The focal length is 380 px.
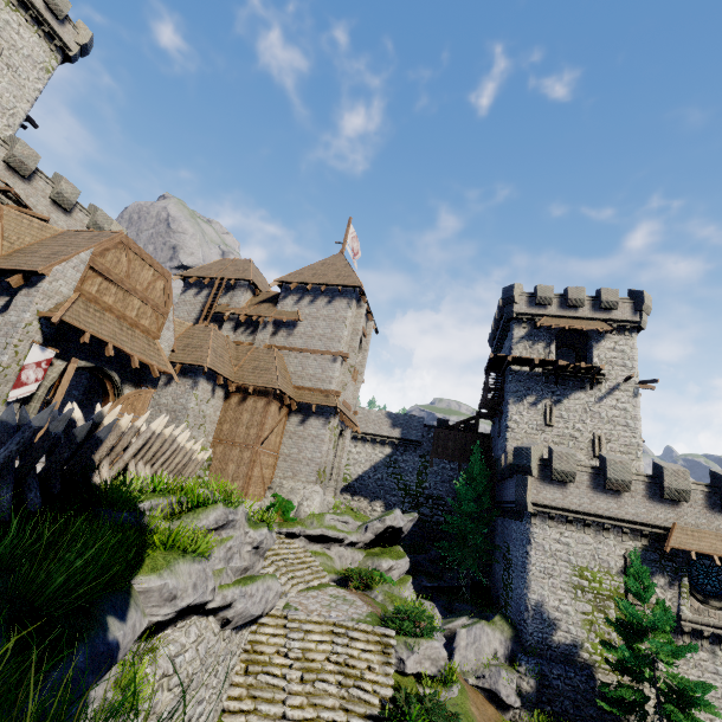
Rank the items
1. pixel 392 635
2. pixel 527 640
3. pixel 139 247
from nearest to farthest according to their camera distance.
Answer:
pixel 392 635
pixel 139 247
pixel 527 640

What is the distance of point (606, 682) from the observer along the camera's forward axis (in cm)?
1861

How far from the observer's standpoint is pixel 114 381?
616 inches

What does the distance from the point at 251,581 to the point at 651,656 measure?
62.7 ft

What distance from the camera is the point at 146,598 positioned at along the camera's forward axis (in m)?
7.01

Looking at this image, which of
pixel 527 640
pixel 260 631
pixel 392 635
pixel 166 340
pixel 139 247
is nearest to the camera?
pixel 260 631

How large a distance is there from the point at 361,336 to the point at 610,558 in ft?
70.3

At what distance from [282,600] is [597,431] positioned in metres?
26.4

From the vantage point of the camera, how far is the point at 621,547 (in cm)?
2229

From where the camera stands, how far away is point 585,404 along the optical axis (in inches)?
1200

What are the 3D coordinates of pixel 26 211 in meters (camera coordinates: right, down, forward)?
(-21.44, -9.62, 24.23)

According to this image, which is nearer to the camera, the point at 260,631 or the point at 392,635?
the point at 260,631

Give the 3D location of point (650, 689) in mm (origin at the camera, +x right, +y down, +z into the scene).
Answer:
(15204, 17247, 19918)

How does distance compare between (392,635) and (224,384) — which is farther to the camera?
(224,384)

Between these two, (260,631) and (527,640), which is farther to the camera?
(527,640)

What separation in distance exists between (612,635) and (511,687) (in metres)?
6.40

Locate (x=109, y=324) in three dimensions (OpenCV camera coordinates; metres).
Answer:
(-9.80, -1.42, 14.73)

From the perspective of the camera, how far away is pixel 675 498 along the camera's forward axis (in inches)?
868

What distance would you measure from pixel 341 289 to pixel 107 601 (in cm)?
2490

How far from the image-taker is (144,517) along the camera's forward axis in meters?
8.90

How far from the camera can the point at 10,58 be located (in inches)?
1082

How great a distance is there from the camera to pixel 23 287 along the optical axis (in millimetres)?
12725

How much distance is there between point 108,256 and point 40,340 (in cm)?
414
